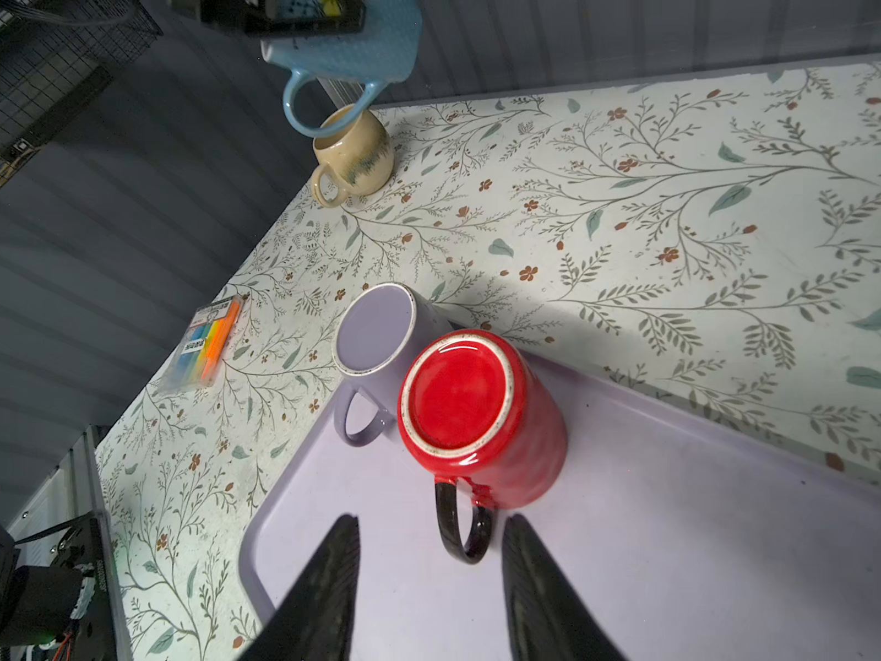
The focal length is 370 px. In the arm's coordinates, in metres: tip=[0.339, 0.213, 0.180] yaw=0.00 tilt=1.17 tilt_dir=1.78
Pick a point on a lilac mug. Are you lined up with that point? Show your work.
Lilac mug: pixel (390, 324)
Spot straight below the gripper: (558, 584)
Offset right in the picture ~ -0.069 m
Offset up in the picture ~ 0.141 m
Picture right, in the arm's axes = (cos(yaw), sin(yaw)) = (cos(0.00), sin(0.00)) = (1.000, 0.000)
Picture up, in the arm's axes = (-sin(yaw), cos(yaw)) = (0.000, 1.000)
Move = offset right * picture right + offset up * picture up = -0.069 * (1.000, 0.000) + 0.141 * (0.000, 1.000) = (-0.069, 0.141) m
Goal = tip + move = (0.339, 0.213) + (-0.069, 0.141) = (0.270, 0.354) m
Distance to move = sqrt((-0.069)**2 + 0.141**2) = 0.157 m
Lined up (within 0.02 m)? 0.157 >= 0.02, so no
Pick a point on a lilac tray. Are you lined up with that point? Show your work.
Lilac tray: pixel (723, 552)
Spot straight below the gripper: (558, 584)
Offset right in the picture ~ 0.085 m
Offset up in the picture ~ 0.008 m
Picture right, in the arm's axes = (cos(yaw), sin(yaw)) = (cos(0.00), sin(0.00)) = (1.000, 0.000)
Picture up, in the arm's axes = (-sin(yaw), cos(yaw)) = (0.000, 1.000)
Move = offset right * picture right + offset up * picture up = 0.085 * (1.000, 0.000) + 0.008 * (0.000, 1.000) = (0.085, 0.008) m
Goal = tip + move = (0.339, 0.213) + (0.085, 0.008) = (0.424, 0.221) m
Distance to move = sqrt(0.085**2 + 0.008**2) = 0.085 m
Lined up (within 0.02 m)? 0.085 >= 0.02, so no
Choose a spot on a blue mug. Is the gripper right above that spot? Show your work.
Blue mug: pixel (371, 58)
Spot straight below the gripper: (558, 584)
Offset right in the picture ~ -0.035 m
Offset up in the picture ~ 0.294 m
Picture right, in the arm's axes = (cos(yaw), sin(yaw)) = (cos(0.00), sin(0.00)) = (1.000, 0.000)
Picture up, in the arm's axes = (-sin(yaw), cos(yaw)) = (0.000, 1.000)
Move = offset right * picture right + offset up * picture up = -0.035 * (1.000, 0.000) + 0.294 * (0.000, 1.000) = (-0.035, 0.294) m
Goal = tip + move = (0.339, 0.213) + (-0.035, 0.294) = (0.304, 0.507) m
Distance to move = sqrt((-0.035)**2 + 0.294**2) = 0.296 m
Lined up (within 0.02 m)? 0.296 >= 0.02, so no
